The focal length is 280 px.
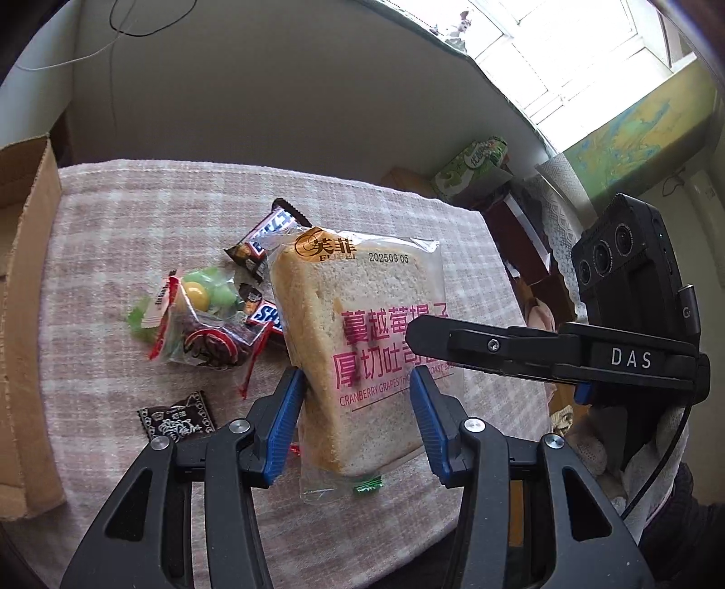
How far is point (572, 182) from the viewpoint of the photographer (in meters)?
1.020

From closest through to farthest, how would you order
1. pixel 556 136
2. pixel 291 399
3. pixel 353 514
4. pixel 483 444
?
pixel 483 444, pixel 291 399, pixel 353 514, pixel 556 136

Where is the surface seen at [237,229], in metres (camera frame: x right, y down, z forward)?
(-0.101, -0.061, 0.215)

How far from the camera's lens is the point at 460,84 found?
0.531 m

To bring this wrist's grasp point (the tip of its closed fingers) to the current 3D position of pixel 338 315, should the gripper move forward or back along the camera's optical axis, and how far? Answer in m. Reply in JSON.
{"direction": "back", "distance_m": 0.023}

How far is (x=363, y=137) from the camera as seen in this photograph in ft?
2.220

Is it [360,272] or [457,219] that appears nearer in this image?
[360,272]

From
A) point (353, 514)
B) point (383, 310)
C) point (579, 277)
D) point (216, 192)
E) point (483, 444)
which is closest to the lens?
point (483, 444)

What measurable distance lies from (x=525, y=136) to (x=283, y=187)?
97.4 cm

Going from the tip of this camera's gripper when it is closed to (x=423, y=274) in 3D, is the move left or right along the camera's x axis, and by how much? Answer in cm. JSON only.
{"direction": "right", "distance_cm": 3.3}

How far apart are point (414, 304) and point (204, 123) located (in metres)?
0.643

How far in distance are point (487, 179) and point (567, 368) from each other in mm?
922

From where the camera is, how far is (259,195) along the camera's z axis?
0.238m

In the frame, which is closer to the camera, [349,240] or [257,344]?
[349,240]

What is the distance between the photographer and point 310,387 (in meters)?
0.106

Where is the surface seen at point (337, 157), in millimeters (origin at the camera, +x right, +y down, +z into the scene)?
(-57, -413, 730)

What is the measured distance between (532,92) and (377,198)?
6.747 feet

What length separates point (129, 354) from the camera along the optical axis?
139mm

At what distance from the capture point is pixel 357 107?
57.0 cm

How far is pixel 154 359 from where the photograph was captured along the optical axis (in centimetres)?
14.8

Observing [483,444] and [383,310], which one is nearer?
[483,444]

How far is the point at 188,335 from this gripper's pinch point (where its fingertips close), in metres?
0.096

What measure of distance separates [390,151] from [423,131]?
0.399ft

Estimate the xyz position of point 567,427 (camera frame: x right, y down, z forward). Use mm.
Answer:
(771, 463, 727)

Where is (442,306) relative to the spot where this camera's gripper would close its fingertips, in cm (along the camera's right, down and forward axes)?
(4.5, -3.2, 0.9)

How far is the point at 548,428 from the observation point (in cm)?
36.6

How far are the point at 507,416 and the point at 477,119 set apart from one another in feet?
2.665
